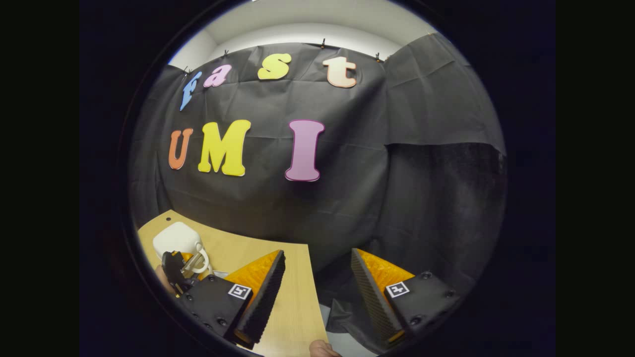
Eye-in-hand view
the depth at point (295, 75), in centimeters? 65.3 cm
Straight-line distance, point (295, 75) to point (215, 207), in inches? 35.9 in
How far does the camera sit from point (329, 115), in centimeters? 70.9 cm
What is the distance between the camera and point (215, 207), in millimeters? 751 mm
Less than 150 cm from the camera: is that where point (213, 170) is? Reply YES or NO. YES
